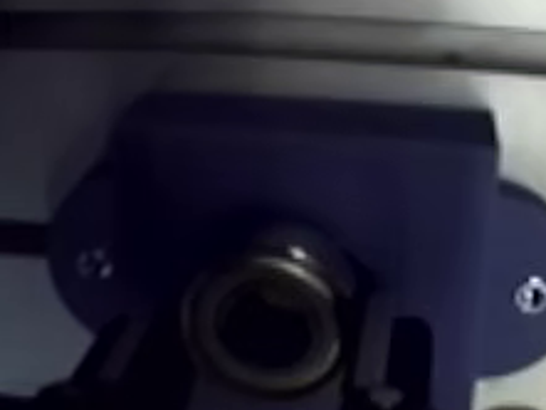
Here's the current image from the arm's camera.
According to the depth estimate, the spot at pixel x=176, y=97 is 19.5 centimeters from the camera.
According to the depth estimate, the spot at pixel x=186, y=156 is 18.2 centimeters from the camera.
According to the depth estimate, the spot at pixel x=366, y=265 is 18.2 centimeters from the camera.
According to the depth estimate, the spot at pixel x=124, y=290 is 19.2 centimeters from the camera.
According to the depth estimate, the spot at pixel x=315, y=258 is 17.1 centimeters from the camera.
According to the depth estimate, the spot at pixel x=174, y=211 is 18.4 centimeters from the camera.
